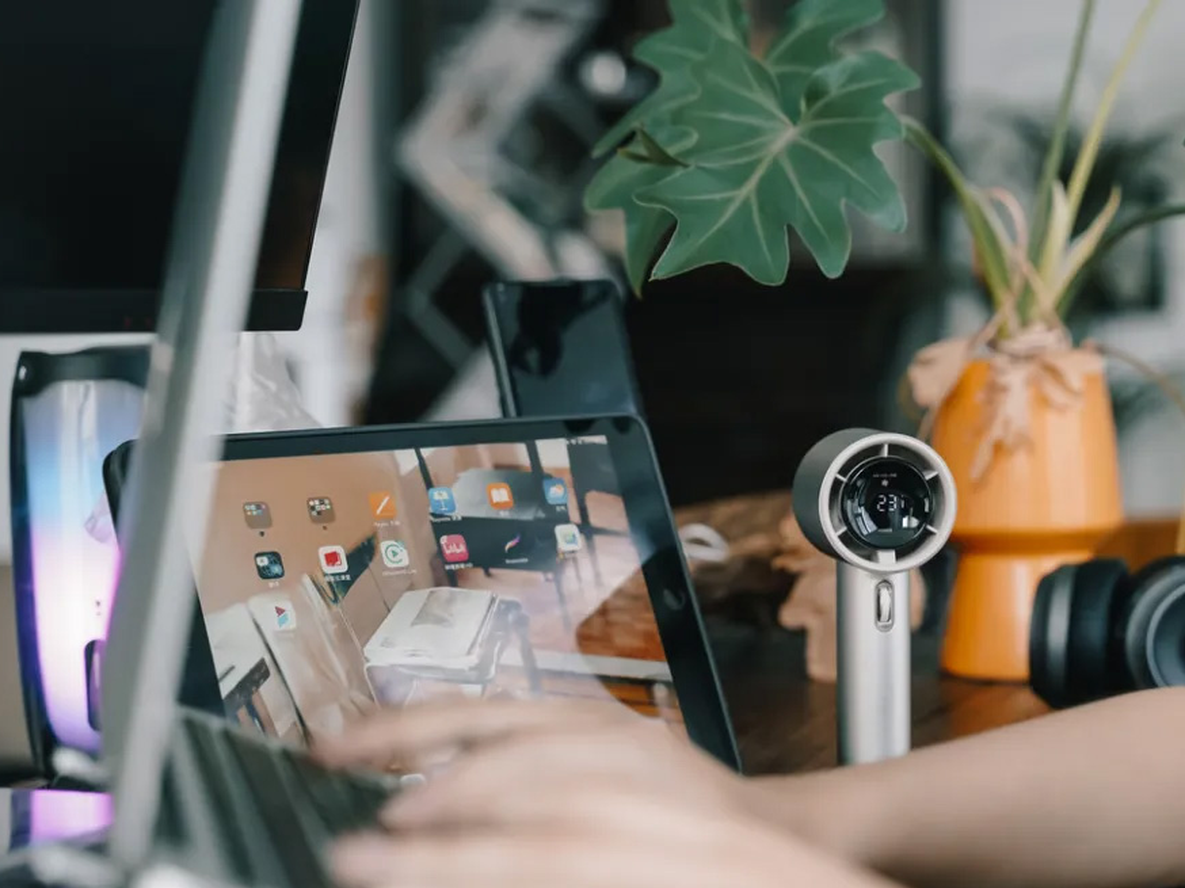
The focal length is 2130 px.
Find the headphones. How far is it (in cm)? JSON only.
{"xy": [1157, 629], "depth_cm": 108.3}
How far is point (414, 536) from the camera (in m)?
0.920
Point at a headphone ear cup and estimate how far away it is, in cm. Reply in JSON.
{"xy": [1181, 618], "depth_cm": 108.3}
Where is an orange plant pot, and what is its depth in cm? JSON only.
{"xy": [1022, 514], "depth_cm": 121.8}
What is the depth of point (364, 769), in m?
0.746
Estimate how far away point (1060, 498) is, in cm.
122.1
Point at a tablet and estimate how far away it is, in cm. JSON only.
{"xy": [444, 575], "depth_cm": 91.9}
